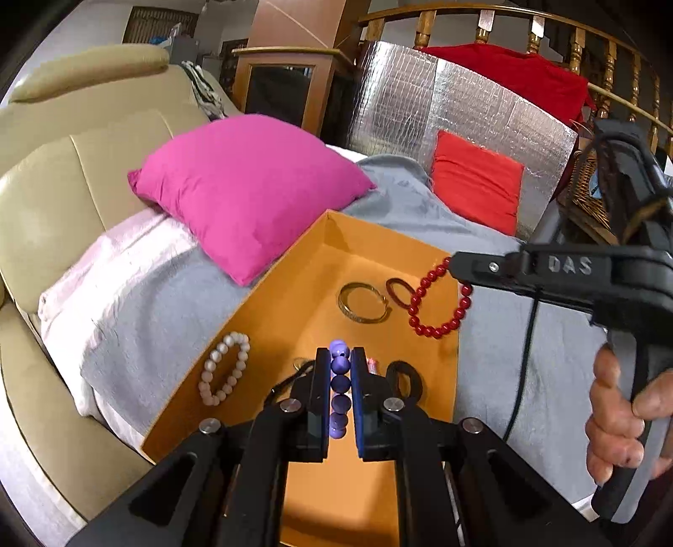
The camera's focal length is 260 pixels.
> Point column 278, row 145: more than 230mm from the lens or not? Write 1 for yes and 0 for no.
1
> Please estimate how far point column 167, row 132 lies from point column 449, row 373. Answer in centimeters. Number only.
70.4
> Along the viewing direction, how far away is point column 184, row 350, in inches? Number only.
9.2
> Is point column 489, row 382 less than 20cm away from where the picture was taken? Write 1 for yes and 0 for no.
0
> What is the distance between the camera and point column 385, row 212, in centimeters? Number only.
57.8
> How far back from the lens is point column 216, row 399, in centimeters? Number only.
19.1
